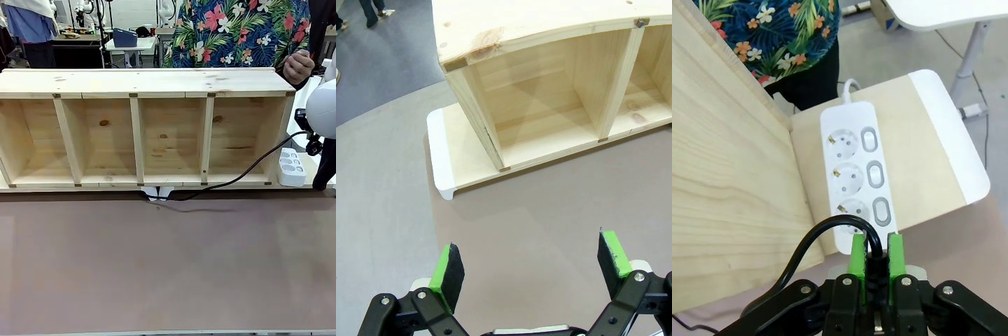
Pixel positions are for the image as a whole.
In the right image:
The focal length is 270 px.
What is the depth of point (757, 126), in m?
0.243
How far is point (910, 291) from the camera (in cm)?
9.6
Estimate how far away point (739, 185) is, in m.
0.170
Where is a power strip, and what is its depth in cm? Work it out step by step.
Location: (853, 160)
Edge pixels: (827, 182), (886, 171)
Apparent size = sqrt((886 - 827)**2 + (182 - 171)**2) = 60 px
True size ~ 7.1 cm
Depth = focal length * true size / apparent size = 270 * 7.1 / 60 = 31.9 cm
